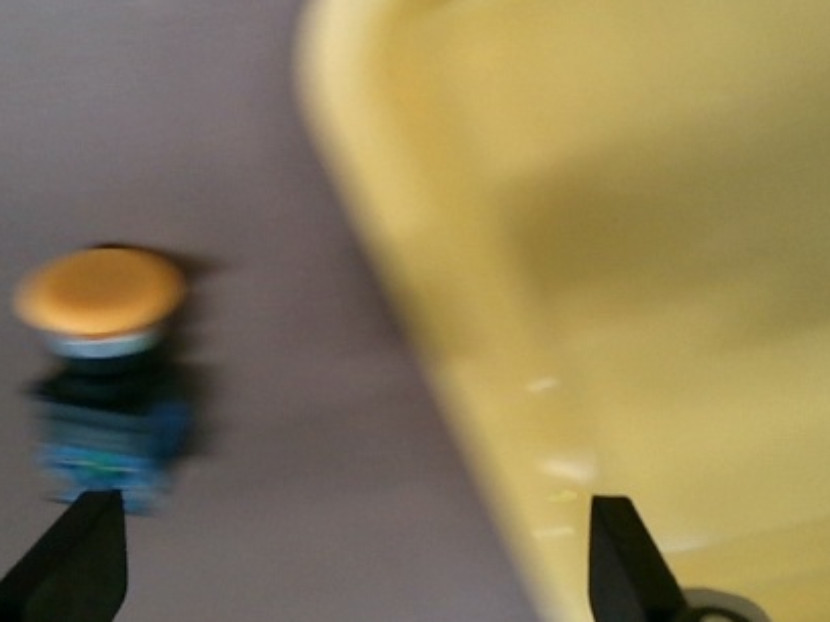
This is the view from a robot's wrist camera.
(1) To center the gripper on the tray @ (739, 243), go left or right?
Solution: Right
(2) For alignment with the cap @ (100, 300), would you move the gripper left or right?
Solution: Left
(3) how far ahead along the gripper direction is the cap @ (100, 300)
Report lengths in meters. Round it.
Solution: ~0.06 m
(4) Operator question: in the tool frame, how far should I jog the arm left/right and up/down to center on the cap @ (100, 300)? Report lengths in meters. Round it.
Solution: 0.08 m to the left; 0.03 m up
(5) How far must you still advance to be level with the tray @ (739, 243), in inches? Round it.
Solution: ~2 in
